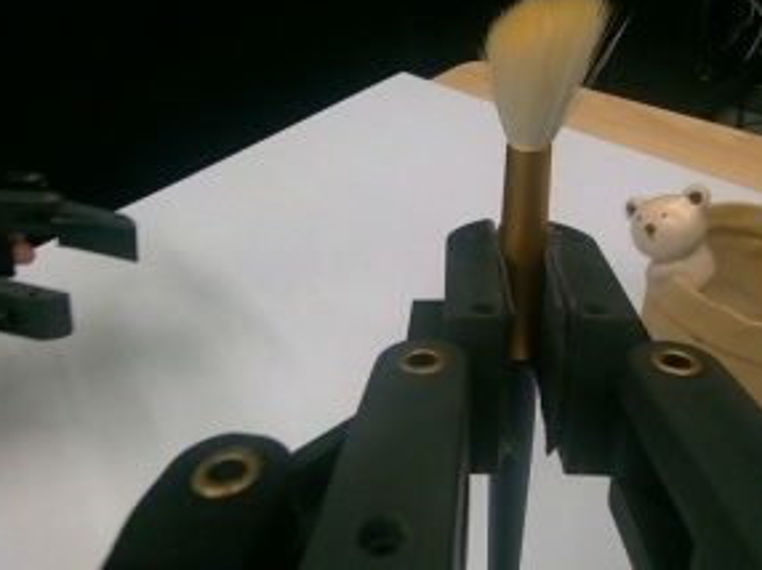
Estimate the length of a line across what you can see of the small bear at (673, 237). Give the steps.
True size ≈ 2.5 cm
Endpoints: (636, 239), (705, 236)
Apparent size = √((705 - 636)² + (239 - 236)²) = 69 px
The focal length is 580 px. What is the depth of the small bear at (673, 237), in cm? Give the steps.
Depth = focal length · true size / apparent size = 580 · 2.5 / 69 = 21.0 cm
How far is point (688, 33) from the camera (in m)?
1.47
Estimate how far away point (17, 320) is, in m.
0.23
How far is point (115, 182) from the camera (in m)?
1.01
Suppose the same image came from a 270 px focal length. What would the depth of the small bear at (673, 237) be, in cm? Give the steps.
Depth = focal length · true size / apparent size = 270 · 2.5 / 69 = 9.8 cm
